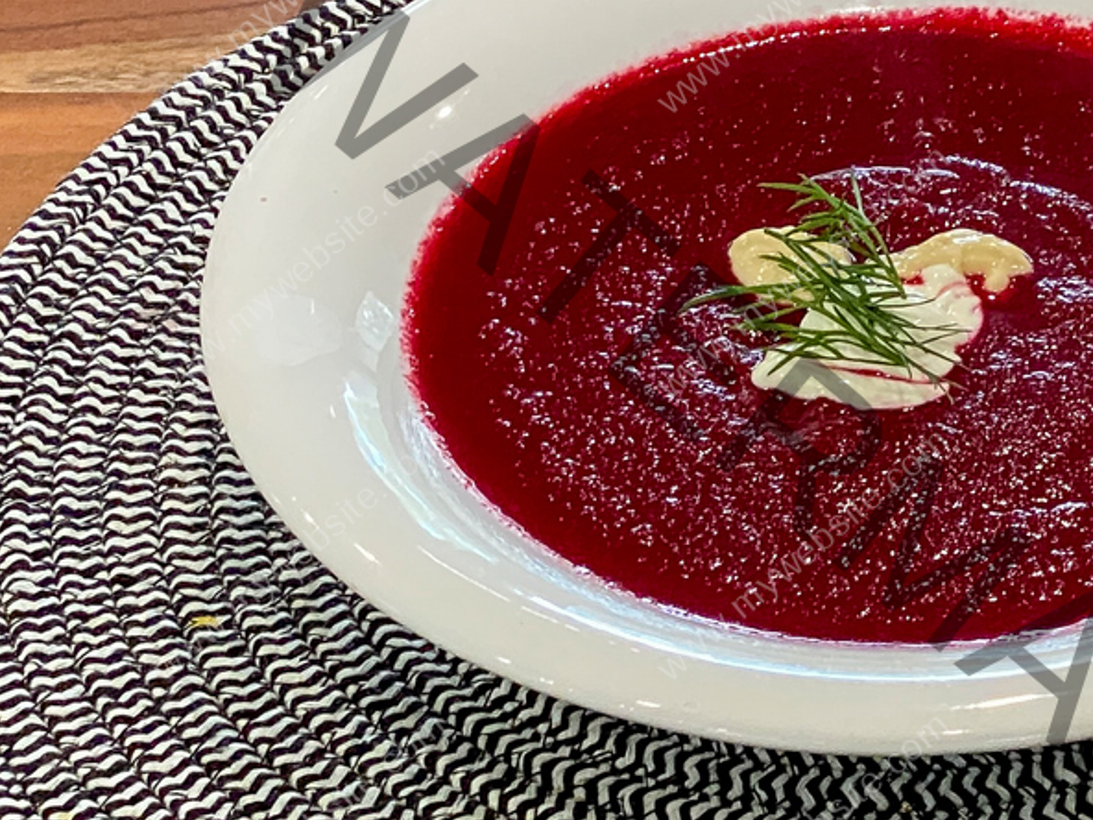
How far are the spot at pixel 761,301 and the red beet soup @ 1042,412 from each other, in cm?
Around 6.0 cm
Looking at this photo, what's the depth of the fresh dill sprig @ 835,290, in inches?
Around 23.5 in
